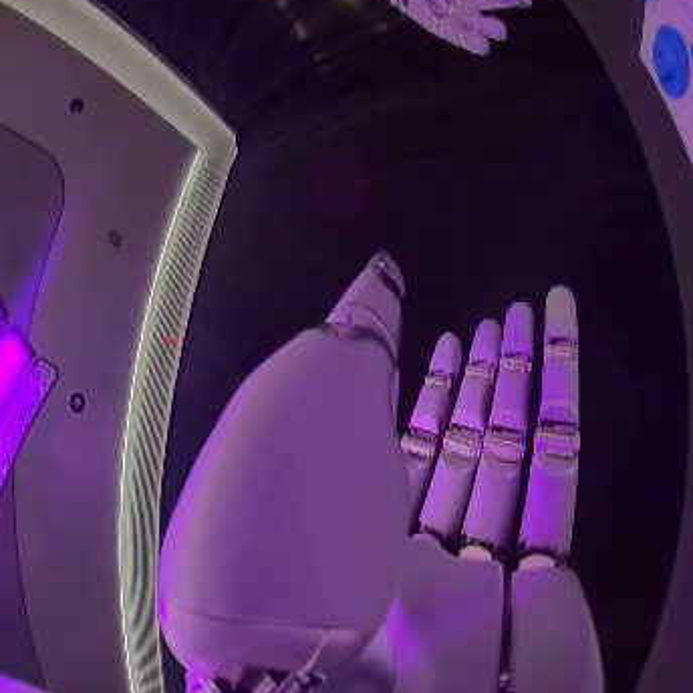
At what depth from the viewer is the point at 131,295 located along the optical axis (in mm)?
1204

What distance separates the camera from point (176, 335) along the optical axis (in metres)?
1.256

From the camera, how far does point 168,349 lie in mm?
1240

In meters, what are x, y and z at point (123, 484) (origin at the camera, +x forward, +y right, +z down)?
(1.112, -1.213, 0.566)

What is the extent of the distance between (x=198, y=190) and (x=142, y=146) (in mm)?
423

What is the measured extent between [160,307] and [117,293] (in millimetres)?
254

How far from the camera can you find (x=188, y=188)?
4.550ft

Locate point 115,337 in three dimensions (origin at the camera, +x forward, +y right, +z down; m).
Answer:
(1.145, -1.213, -0.062)

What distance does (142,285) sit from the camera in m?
1.241

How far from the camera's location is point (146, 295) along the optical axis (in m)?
1.259

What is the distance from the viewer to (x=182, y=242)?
4.405 feet

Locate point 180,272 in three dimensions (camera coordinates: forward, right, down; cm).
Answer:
(132.0, -90.2, -33.2)

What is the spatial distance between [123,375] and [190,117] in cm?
126.5

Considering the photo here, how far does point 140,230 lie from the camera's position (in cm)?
121.9

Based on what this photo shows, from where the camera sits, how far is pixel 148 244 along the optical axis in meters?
1.257

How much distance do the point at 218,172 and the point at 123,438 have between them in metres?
1.349
